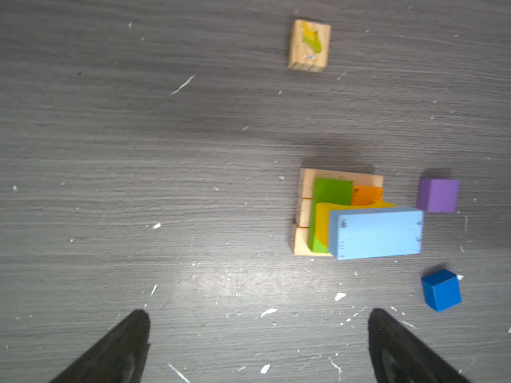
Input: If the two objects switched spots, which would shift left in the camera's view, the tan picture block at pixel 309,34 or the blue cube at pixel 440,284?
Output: The blue cube.
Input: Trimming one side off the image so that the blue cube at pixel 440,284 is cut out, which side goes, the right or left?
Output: Right.
